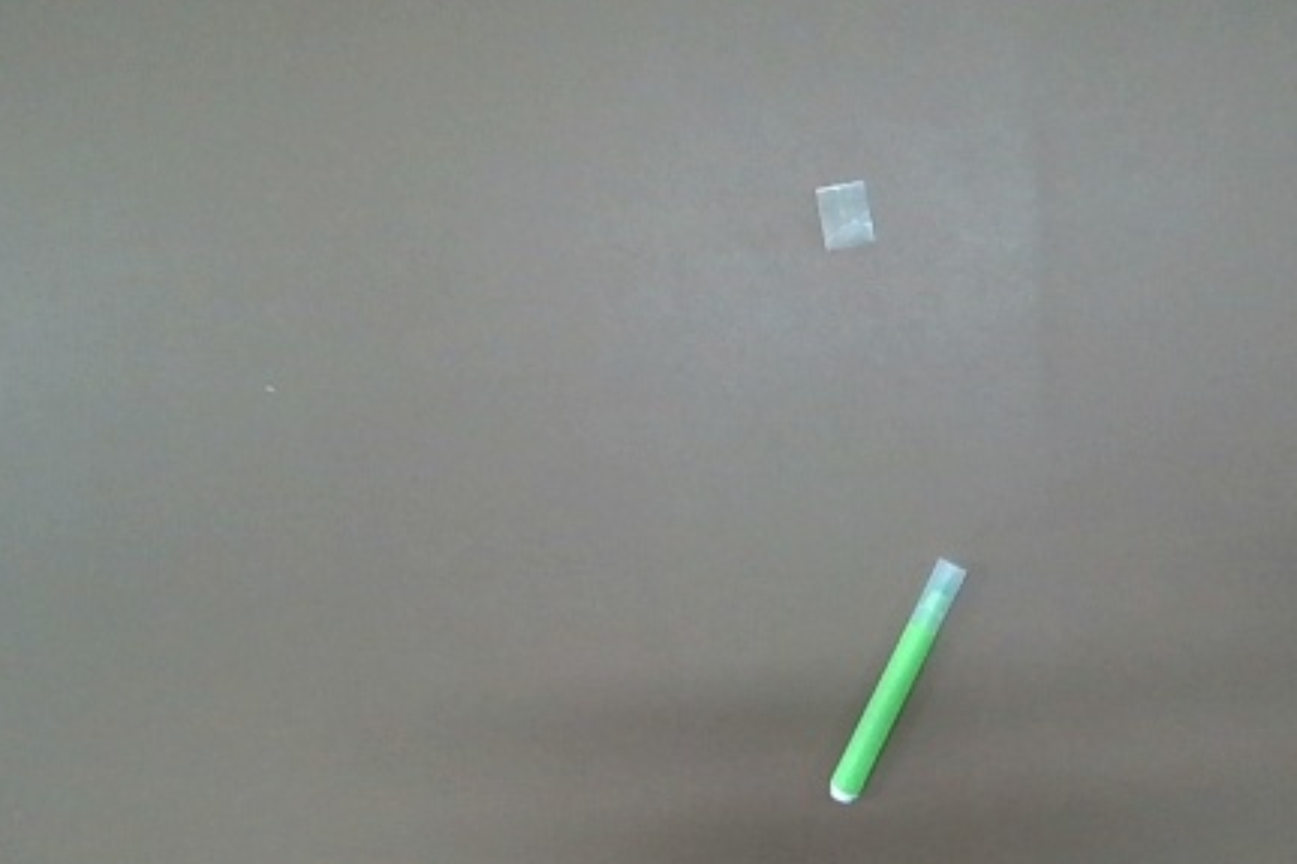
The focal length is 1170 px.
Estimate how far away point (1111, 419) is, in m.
0.56
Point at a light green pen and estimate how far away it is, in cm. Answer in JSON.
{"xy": [916, 642], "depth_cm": 57.1}
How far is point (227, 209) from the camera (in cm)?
57.6
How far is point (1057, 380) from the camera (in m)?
0.56
